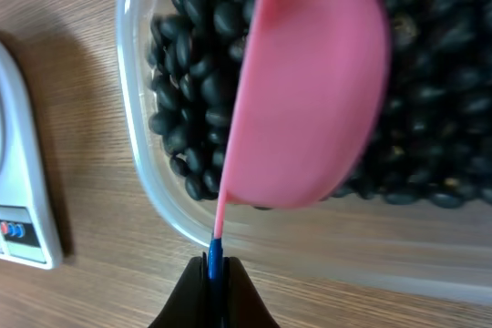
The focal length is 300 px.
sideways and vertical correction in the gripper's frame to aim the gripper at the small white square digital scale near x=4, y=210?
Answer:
left by 0.195 metres, down by 0.079 metres
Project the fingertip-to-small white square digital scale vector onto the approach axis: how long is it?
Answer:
0.152 metres
